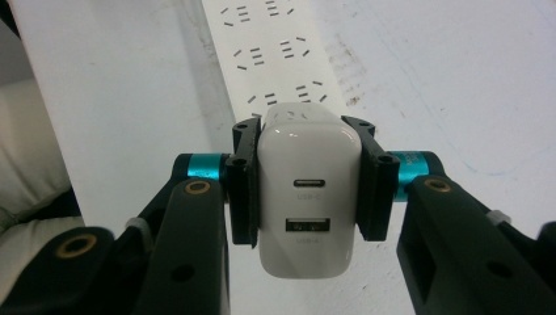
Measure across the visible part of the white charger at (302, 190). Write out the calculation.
Physical size ~ 3.3 cm
Edges: (260, 190), (357, 190)
Size in pixels = 357 - 260 = 97 px
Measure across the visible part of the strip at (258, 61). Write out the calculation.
Physical size ~ 8.3 cm
Edges: (223, 72), (320, 43)
Size in pixels = sqrt((320 - 223)**2 + (72 - 43)**2) = 101 px
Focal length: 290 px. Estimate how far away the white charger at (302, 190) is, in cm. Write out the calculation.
Depth = focal length * physical size / size in pixels = 290 * 3.3 / 97 = 9.9 cm
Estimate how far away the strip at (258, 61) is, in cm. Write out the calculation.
Depth = focal length * physical size / size in pixels = 290 * 8.3 / 101 = 23.8 cm
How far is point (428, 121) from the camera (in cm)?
25.7
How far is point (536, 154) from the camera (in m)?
0.256
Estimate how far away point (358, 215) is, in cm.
9.9
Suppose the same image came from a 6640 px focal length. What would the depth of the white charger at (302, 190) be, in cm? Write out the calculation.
Depth = focal length * physical size / size in pixels = 6640 * 3.3 / 97 = 225.9 cm
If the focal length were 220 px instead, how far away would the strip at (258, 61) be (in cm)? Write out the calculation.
Depth = focal length * physical size / size in pixels = 220 * 8.3 / 101 = 18.1 cm
